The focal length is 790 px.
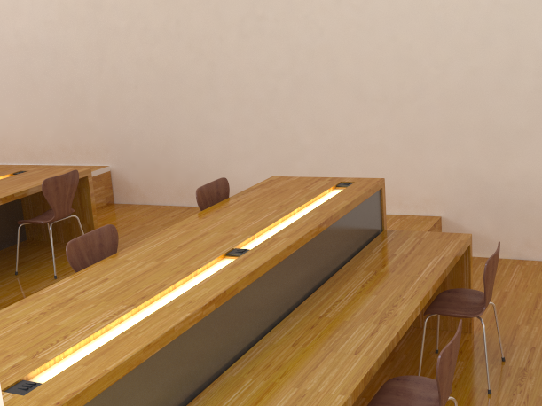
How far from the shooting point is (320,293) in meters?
3.85

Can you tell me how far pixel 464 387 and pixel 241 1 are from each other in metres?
3.77

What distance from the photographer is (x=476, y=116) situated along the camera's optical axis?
5.96 m

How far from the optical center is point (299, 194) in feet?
15.1

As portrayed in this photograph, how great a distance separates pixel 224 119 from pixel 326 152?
97cm

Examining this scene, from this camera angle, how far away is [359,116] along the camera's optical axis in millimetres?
6334

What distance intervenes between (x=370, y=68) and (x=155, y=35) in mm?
1996

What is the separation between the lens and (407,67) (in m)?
6.08

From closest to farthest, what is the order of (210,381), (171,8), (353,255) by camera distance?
(210,381)
(353,255)
(171,8)

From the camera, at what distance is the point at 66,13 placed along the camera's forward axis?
7.30m

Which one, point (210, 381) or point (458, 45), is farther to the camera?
point (458, 45)

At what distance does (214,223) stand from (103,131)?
370cm

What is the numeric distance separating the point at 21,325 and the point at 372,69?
4.08 m

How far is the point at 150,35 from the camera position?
22.9 feet

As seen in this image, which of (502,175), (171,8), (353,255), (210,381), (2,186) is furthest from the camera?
(171,8)

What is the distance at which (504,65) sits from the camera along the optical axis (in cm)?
579

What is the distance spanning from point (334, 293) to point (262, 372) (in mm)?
901

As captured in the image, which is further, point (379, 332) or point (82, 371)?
point (379, 332)

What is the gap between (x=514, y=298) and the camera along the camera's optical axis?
529 centimetres

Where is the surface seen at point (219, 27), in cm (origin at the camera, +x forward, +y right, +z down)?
(666, -44, -150)

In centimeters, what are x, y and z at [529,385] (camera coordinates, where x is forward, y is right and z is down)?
(410, 131, 93)

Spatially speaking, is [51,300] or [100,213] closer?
[51,300]

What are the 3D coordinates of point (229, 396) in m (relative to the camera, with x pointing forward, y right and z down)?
(2.85, -0.15, 0.70)
